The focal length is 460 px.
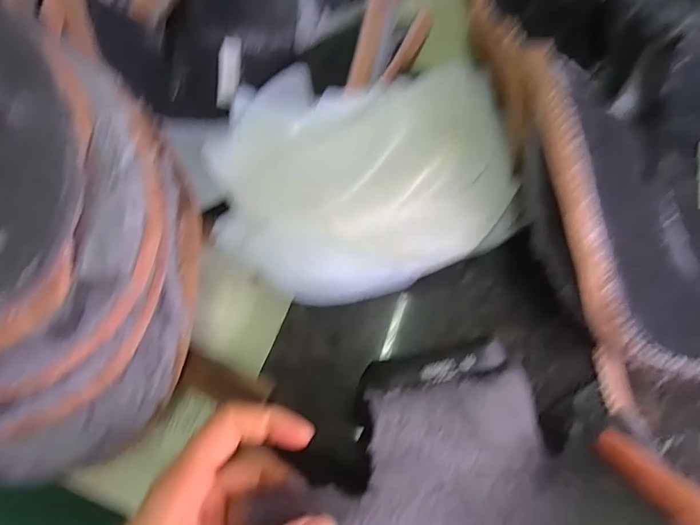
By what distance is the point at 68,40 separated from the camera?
0.334m

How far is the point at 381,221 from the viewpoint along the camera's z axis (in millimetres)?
289

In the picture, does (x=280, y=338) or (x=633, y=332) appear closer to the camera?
(x=633, y=332)

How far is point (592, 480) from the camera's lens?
9.79 inches

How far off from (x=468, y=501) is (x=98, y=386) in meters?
0.208

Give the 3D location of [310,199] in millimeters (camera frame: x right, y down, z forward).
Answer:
(-26, -42, 307)

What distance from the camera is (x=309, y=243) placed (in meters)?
0.298

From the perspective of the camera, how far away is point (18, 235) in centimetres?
21.2

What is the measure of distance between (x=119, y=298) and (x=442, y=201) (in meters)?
0.194

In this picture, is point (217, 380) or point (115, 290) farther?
point (217, 380)

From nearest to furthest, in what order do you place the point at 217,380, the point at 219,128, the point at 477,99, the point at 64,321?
the point at 64,321, the point at 217,380, the point at 477,99, the point at 219,128

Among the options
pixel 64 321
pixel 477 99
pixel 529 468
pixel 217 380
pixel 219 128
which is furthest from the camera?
pixel 219 128

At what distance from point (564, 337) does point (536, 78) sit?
6.48 inches

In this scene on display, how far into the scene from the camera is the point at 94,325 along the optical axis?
0.727 ft

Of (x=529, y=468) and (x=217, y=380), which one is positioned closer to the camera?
(x=529, y=468)

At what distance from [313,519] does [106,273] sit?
0.154m

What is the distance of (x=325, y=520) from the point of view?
21.6 centimetres

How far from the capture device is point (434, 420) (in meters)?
0.244

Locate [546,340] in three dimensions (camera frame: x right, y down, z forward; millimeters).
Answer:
(128, 51, 298)

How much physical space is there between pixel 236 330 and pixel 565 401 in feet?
0.737

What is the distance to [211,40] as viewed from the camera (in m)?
0.361

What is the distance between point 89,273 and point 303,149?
0.545ft

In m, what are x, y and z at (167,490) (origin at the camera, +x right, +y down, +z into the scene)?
(-0.085, 0.106, 0.212)
